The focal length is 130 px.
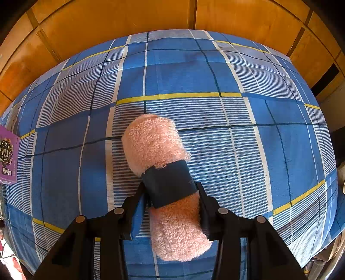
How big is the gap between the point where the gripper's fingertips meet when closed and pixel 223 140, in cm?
7.4

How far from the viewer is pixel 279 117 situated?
14.1cm

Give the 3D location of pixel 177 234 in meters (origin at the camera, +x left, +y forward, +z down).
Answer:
(-0.006, 0.081, 0.059)

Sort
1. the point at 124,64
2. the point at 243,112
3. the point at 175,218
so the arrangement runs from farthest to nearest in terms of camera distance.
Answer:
the point at 124,64
the point at 243,112
the point at 175,218

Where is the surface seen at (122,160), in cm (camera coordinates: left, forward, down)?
(4.9, 13.1, 1.0)

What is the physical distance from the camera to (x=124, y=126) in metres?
0.142

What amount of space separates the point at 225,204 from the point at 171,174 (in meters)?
0.069

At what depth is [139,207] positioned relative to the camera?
0.275 feet

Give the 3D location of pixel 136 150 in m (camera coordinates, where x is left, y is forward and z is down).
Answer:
(0.026, 0.100, 0.000)

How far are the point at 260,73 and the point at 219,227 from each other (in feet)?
0.802

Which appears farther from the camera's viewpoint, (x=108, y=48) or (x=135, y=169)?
(x=108, y=48)

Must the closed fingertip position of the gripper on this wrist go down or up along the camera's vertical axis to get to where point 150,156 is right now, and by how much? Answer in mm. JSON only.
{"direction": "up", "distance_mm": 32}

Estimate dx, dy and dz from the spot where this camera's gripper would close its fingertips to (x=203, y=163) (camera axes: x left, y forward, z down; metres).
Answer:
(-0.033, 0.000, -0.024)

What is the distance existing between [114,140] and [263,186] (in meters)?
0.175

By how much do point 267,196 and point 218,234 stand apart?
0.098 metres

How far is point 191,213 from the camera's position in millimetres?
86

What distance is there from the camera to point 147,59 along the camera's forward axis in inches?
6.81

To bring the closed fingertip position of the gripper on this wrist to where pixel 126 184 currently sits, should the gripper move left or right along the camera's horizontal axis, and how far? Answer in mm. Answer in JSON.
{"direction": "left", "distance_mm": 44}

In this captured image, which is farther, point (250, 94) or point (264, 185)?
point (250, 94)

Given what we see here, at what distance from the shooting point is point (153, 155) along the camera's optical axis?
9.6 centimetres

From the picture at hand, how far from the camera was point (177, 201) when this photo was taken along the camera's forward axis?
0.089 metres

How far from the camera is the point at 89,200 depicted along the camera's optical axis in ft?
0.388

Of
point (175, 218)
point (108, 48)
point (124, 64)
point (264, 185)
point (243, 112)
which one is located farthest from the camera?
point (108, 48)

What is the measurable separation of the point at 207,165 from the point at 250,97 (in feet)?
0.392

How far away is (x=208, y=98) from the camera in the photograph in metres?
0.150

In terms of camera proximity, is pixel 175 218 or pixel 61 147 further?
pixel 61 147

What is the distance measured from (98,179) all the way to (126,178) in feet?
0.109
